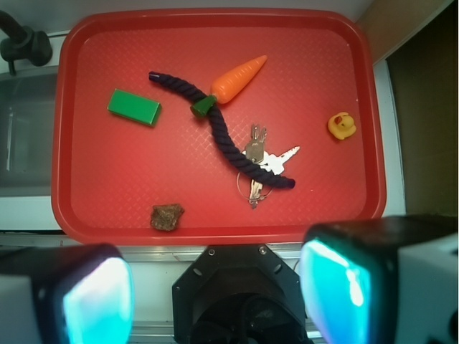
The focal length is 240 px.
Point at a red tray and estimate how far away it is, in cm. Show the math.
Pixel: (214, 21)
Opposite edges: (54, 128), (379, 125)
Apparent size = sqrt((379 - 54)^2 + (128 - 125)^2) = 325 px
Physical size ≈ 40.3 cm
Depth = focal length * physical size / apparent size = 240 * 40.3 / 325 = 29.8 cm
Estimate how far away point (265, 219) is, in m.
0.287
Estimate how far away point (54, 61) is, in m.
0.305
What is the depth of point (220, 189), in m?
0.290
